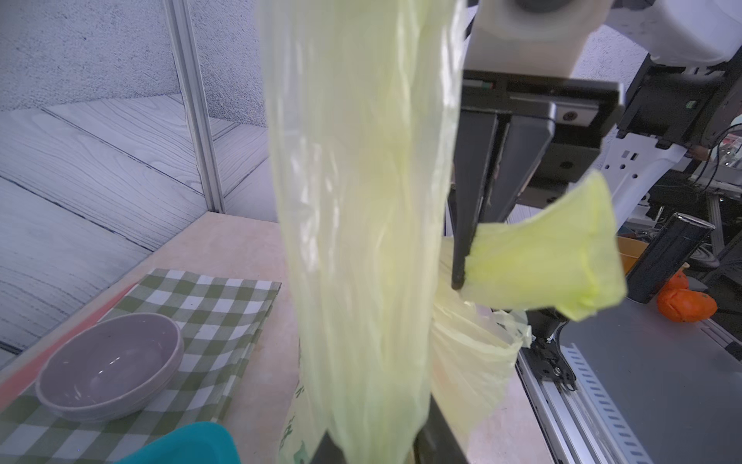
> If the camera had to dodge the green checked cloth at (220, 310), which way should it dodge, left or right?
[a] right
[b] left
a
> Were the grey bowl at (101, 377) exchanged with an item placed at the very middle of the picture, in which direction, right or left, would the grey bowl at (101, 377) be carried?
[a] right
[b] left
a
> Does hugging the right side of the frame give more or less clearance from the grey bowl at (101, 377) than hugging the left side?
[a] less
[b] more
b
